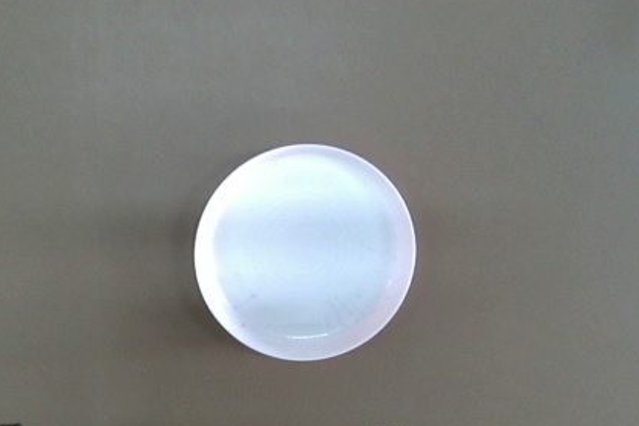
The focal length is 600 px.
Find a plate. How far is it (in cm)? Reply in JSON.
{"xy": [305, 239], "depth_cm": 50.9}
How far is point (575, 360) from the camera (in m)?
0.535
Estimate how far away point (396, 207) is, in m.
0.494
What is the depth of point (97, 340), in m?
0.523
